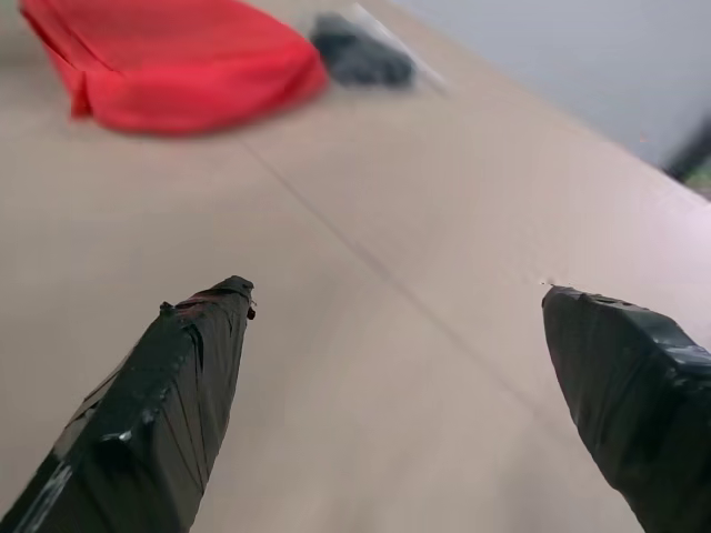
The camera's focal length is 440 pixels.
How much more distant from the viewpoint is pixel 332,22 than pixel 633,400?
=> That's about 37.7 centimetres.
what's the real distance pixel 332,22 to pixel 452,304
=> Looks like 33.2 centimetres.
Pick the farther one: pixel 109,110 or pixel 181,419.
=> Pixel 109,110.
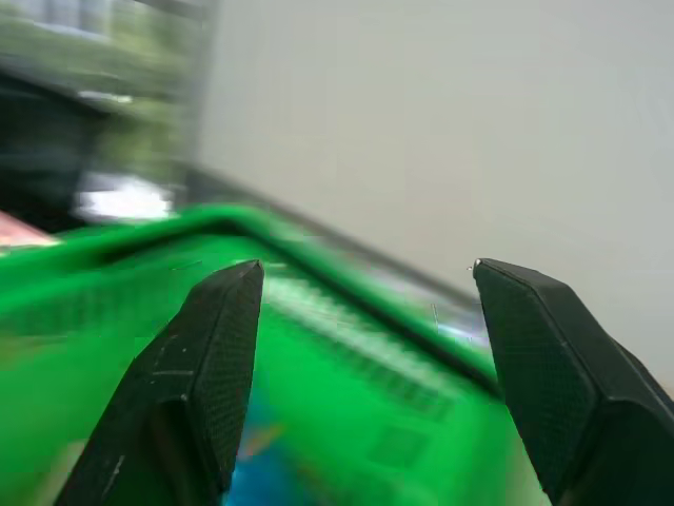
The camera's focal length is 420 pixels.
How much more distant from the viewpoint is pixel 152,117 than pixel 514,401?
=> That's about 77.7 centimetres.
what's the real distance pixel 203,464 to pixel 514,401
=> Looks like 5.7 centimetres.
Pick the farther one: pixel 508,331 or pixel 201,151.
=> Pixel 201,151.
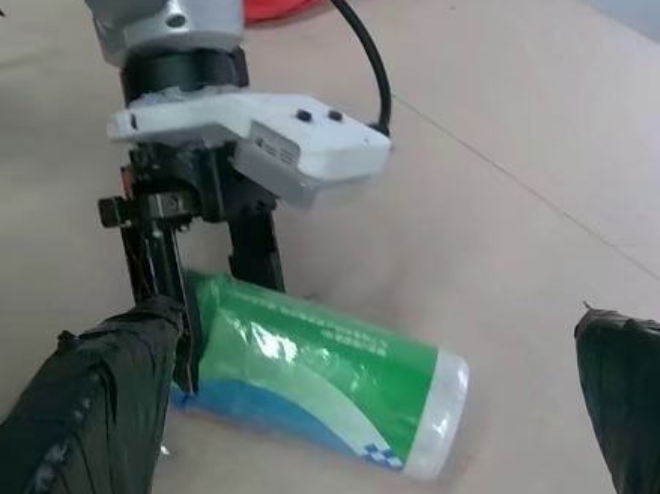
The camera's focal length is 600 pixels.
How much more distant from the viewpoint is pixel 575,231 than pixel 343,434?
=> That's about 16.2 centimetres.
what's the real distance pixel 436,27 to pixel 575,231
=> Looks like 25.7 centimetres.
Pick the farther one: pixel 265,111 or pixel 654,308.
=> Pixel 654,308.
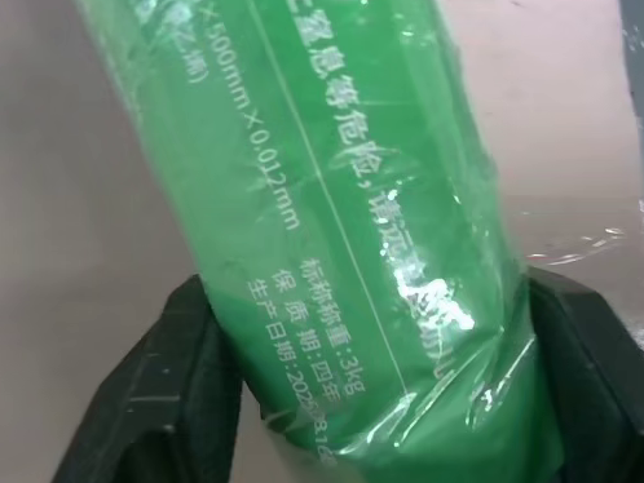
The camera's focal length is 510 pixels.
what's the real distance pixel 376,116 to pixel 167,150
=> Looks like 2.8 centimetres.
